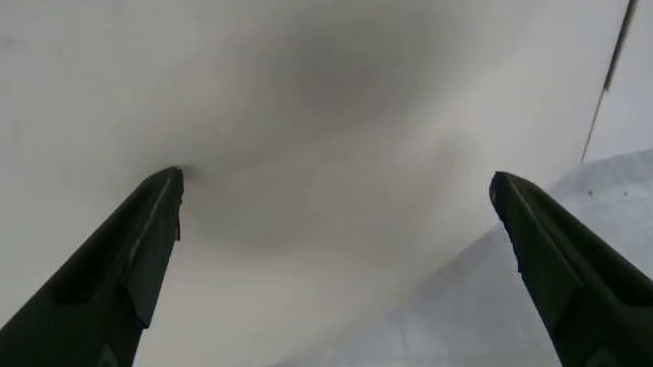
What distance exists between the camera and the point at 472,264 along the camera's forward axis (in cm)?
65.3

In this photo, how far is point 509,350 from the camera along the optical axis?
60.0 cm

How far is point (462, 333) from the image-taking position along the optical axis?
2.094 ft

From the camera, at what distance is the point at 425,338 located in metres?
0.66

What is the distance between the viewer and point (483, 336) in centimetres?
62.2

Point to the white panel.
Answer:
(312, 80)

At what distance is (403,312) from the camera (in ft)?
2.28

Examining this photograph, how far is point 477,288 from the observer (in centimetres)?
64.2
